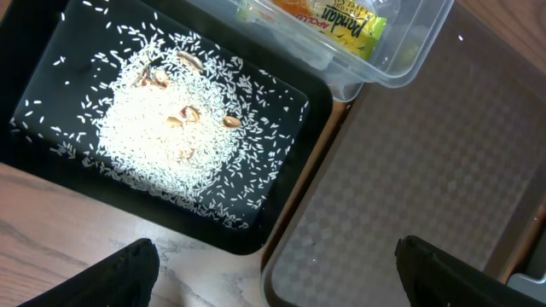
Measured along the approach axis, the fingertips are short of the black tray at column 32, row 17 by 19 centimeters.
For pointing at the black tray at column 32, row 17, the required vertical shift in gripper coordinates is up.
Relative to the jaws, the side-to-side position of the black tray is 20 centimeters left.
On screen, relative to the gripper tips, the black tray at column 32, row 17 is higher.
